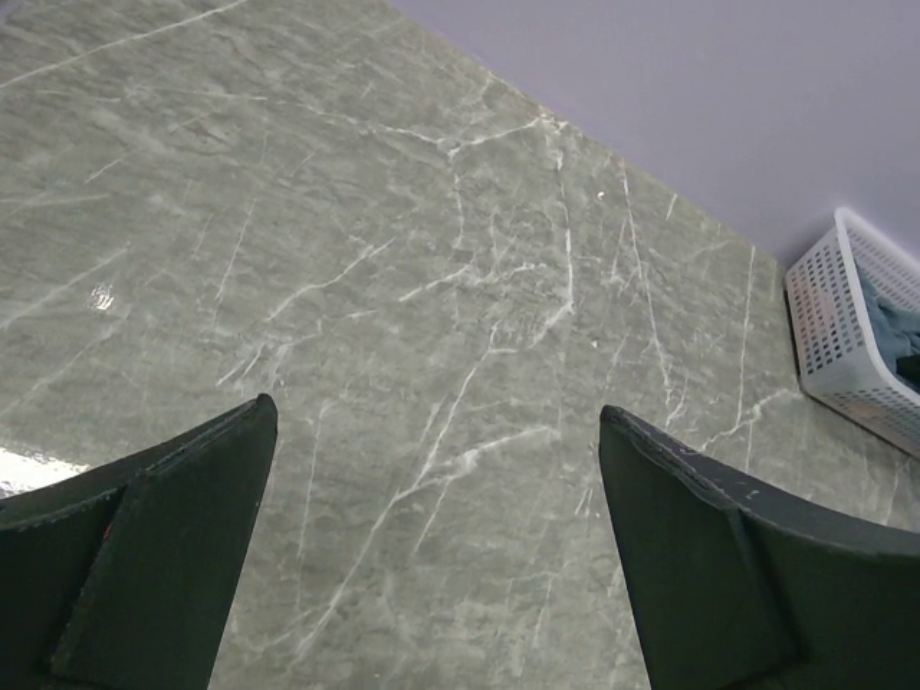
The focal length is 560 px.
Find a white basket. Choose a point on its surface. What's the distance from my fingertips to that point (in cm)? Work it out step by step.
Where the fingertips would meet: at (435, 415), depth ≈ 14.9 cm
White basket: at (844, 373), depth ≈ 61.8 cm
Ahead = object depth - fingertip depth = 61.8 - 14.9 = 46.9 cm
Right of the fingertips ≈ 43.5 cm
Down from the fingertips ≈ 0.9 cm
Total distance = sqrt(ahead^2 + right^2 + down^2) = sqrt(46.9^2 + 43.5^2 + 0.9^2) = 64.0 cm
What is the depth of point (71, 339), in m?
0.310
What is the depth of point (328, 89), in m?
0.486
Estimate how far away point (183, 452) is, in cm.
10.4
